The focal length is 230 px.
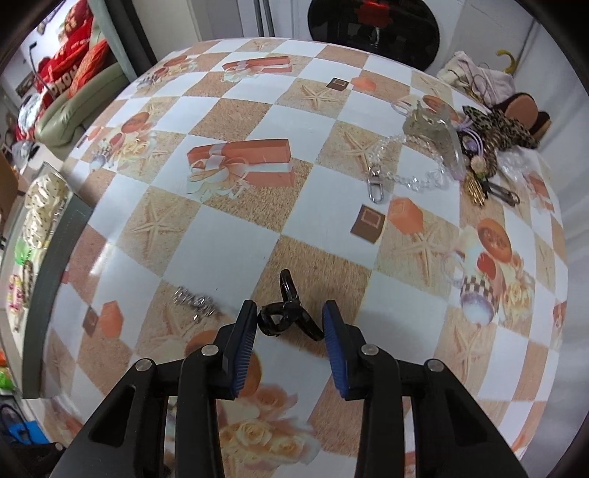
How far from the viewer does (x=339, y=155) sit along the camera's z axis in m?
0.171

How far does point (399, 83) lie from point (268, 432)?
0.375 metres

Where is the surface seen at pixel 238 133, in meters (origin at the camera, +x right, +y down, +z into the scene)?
(-0.046, -0.108, 0.184)

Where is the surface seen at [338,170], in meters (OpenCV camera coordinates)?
(0.039, -0.064, 0.167)

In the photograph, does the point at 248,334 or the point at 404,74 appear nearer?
the point at 248,334

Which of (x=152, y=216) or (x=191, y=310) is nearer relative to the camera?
(x=191, y=310)

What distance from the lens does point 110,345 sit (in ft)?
0.429

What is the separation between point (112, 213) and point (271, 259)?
6.49 inches

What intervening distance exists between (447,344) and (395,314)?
0.169 feet

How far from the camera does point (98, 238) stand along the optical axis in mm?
161

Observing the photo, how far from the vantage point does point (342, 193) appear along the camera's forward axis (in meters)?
0.160

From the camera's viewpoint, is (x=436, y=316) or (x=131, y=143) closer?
(x=436, y=316)

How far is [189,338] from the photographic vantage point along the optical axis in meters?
0.133

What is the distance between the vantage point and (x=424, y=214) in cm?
15.3

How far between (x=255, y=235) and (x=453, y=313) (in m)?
0.155

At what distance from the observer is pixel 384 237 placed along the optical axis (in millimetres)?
149

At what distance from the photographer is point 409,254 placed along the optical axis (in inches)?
5.67

